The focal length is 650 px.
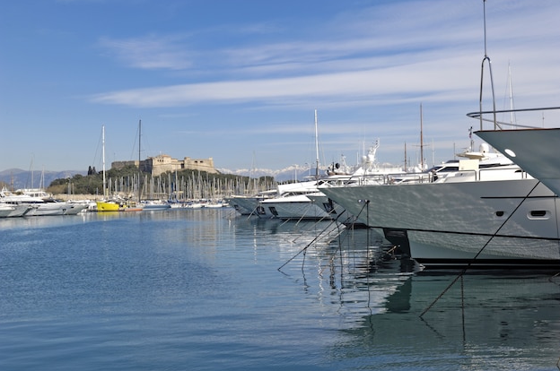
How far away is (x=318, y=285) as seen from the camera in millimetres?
20219

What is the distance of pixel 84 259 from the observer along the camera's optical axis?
103 ft

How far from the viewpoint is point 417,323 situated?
47.3 feet

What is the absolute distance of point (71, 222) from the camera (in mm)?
75938

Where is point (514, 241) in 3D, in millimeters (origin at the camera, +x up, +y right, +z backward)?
(-1728, 7229, -19969)

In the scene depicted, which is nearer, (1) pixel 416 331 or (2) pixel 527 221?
(1) pixel 416 331

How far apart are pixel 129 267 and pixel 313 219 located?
35824 mm

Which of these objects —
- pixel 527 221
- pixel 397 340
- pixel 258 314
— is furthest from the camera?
pixel 527 221

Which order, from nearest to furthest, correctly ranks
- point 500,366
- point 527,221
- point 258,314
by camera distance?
1. point 500,366
2. point 258,314
3. point 527,221

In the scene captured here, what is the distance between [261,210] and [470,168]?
158 feet

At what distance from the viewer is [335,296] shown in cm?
1817

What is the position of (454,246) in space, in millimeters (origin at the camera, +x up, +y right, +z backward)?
(-2002, 5684, -21109)

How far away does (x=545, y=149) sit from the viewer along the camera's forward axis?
1344cm

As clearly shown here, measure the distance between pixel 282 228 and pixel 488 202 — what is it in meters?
32.0

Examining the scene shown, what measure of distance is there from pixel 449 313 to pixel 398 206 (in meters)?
6.65

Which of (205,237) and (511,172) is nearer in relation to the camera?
(511,172)

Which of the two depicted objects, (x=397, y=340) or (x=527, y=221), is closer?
(x=397, y=340)

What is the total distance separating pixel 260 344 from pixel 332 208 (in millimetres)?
33686

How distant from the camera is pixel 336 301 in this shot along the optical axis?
17.3 meters

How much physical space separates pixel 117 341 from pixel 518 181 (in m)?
12.3

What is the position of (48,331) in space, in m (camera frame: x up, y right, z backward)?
(-3.27, -5.21, -14.55)

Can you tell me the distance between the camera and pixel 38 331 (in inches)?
574

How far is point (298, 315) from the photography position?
1544 centimetres
